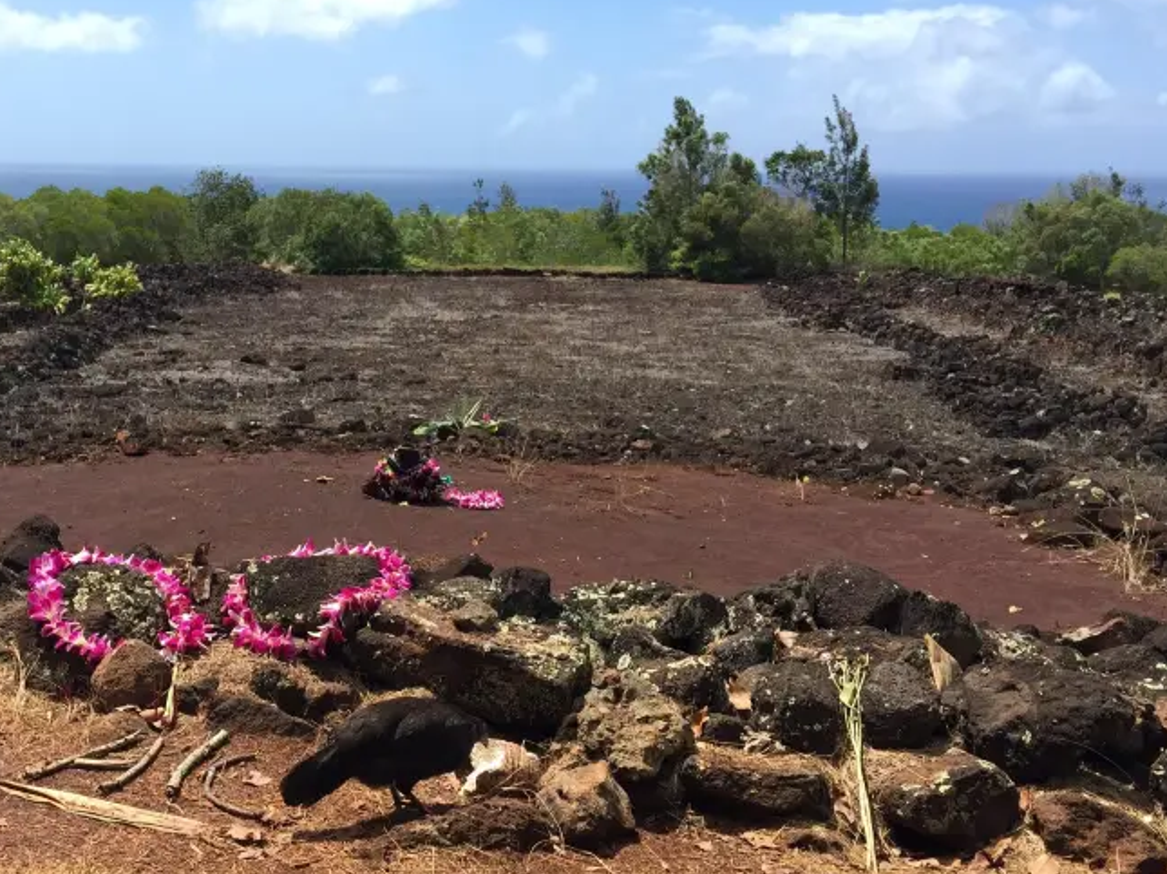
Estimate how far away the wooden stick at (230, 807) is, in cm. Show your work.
Edge pixels: (247, 753), (247, 820)
Real span ~ 21.8 cm
Span in the image = 820 - 753 = 67 px
Focal length ~ 1360 px
Depth = focal length * real span / span in the image = 1360 * 21.8 / 67 = 442.5 cm
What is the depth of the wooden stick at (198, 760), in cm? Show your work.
Edge pixels: (225, 729), (165, 795)
Real span ~ 30.9 cm
Span in the image = sqrt((225 - 165)**2 + (795 - 729)**2) = 89 px
Depth = focal length * real span / span in the image = 1360 * 30.9 / 89 = 472.2 cm
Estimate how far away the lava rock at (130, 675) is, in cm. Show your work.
Edge pixels: (91, 676), (171, 675)
Real span ~ 31.8 cm
Span in the image = sqrt((171 - 91)**2 + (676 - 675)**2) = 80 px
Depth = focal length * real span / span in the image = 1360 * 31.8 / 80 = 540.6 cm
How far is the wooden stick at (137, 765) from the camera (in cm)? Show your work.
Edge pixels: (100, 792), (165, 737)
Real span ~ 29.6 cm
Span in the image = sqrt((165 - 100)**2 + (792 - 737)**2) = 85 px
Depth = focal length * real span / span in the image = 1360 * 29.6 / 85 = 473.6 cm
